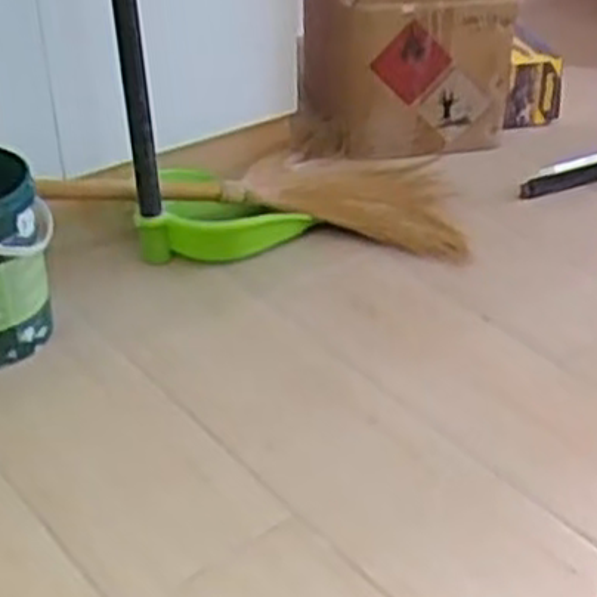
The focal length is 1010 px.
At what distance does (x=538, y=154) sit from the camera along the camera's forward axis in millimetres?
1613

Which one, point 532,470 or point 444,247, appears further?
point 444,247

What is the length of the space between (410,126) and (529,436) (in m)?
0.651

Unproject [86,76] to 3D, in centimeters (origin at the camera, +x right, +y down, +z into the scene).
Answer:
(-29.8, -31.5, 148.4)

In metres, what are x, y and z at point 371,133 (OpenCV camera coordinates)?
(0.115, -0.254, 1.575)

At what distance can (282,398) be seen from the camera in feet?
3.716

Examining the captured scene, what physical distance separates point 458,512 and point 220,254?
49.4cm

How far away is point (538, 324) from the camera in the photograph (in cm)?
125.5

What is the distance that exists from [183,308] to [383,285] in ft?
0.845

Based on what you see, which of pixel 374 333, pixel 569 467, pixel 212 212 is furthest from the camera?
pixel 212 212

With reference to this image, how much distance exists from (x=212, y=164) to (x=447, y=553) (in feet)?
2.395

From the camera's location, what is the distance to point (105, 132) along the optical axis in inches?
62.91

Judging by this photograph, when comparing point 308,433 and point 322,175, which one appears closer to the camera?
point 308,433

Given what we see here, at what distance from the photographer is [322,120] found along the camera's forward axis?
1.552 meters

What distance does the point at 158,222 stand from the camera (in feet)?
4.228

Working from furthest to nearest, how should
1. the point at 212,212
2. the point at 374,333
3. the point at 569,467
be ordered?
1. the point at 212,212
2. the point at 374,333
3. the point at 569,467

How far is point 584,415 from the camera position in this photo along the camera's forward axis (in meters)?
1.110

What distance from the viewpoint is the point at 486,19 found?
4.847ft

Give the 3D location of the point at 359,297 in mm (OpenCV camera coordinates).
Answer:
(80, 0, 1302)

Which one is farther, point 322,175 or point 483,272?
point 322,175

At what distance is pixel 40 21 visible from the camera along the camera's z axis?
1379 millimetres

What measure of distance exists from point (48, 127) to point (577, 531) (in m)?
1.024

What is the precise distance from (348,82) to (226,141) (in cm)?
20.8
